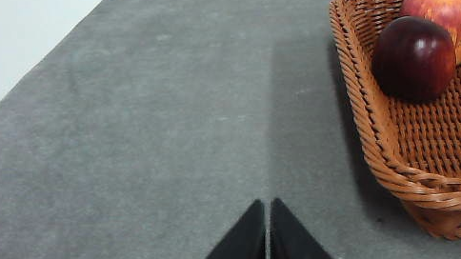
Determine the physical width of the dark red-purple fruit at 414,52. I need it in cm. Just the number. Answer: 6.1
